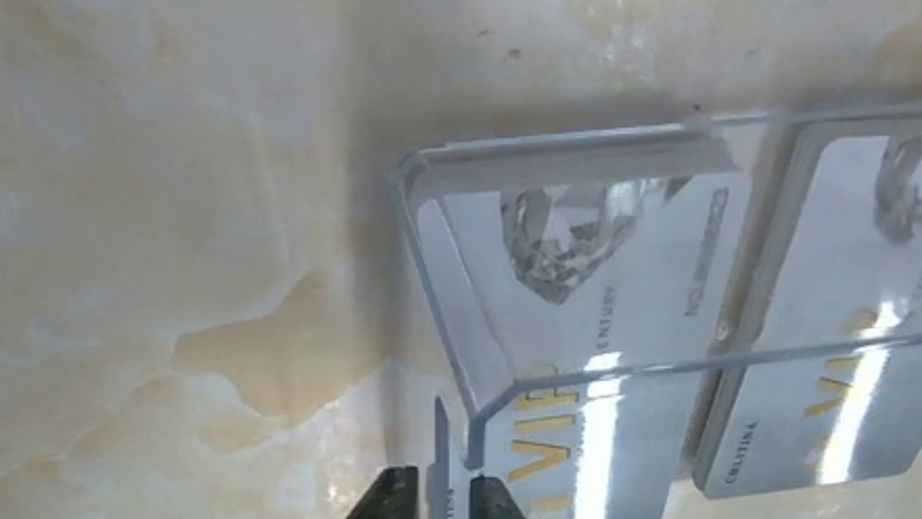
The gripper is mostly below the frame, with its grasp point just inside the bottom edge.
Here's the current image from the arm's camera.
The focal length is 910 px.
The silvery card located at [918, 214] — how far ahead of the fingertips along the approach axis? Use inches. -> 1.9 inches
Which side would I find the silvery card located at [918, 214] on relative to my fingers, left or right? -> Right
